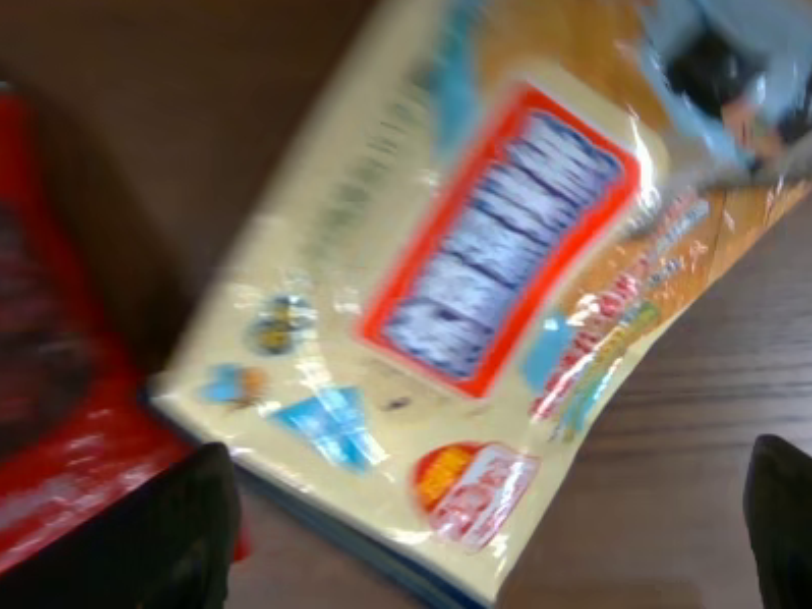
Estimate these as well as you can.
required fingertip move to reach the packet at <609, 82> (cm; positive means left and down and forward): [-2.9, -3.5, 9.9]
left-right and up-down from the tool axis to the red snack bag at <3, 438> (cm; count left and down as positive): [14.2, 6.1]
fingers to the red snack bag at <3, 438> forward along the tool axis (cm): 7.4
